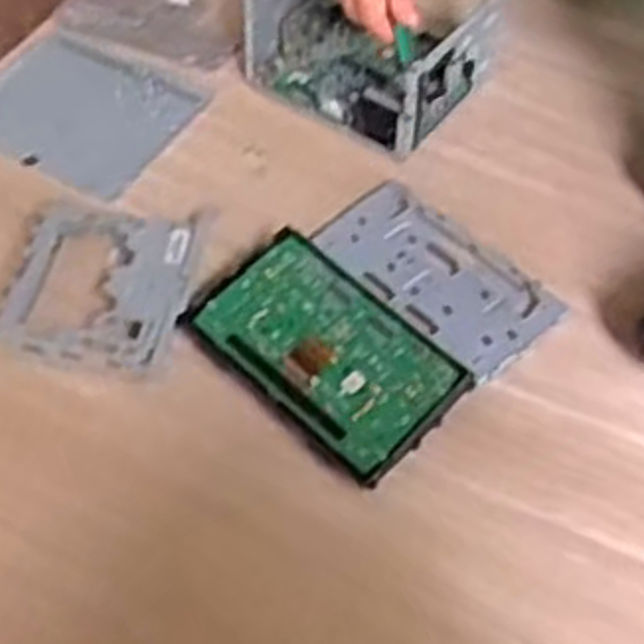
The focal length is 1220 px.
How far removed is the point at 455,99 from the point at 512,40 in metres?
0.091

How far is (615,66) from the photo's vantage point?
3.746ft

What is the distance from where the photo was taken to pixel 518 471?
86.6 centimetres

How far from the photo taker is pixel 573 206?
3.355ft

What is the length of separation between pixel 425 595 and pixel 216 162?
17.17 inches

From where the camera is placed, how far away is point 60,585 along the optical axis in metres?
0.826

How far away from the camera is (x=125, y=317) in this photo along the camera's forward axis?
3.074ft

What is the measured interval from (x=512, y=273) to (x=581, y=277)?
0.059 m

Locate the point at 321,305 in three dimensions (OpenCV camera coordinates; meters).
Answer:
(0.000, -0.013, 0.929)

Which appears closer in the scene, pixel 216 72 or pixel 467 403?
pixel 467 403

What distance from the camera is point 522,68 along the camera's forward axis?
1113mm

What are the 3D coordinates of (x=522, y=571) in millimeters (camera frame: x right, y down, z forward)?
(136, 170, 820)

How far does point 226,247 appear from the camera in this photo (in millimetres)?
981

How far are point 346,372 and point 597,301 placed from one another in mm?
221

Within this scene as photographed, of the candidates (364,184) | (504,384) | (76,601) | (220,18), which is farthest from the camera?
(220,18)

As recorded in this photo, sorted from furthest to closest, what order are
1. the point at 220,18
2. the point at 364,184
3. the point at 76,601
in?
the point at 220,18 → the point at 364,184 → the point at 76,601

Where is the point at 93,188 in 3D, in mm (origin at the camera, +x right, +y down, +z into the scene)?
(-189, -111, 1048)

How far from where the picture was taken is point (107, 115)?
1.085 meters

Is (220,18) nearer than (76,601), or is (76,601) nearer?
(76,601)

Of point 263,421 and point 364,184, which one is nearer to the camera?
point 263,421

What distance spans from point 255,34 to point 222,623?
52.5cm

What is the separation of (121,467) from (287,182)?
0.298m

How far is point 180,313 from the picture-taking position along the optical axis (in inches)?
36.97
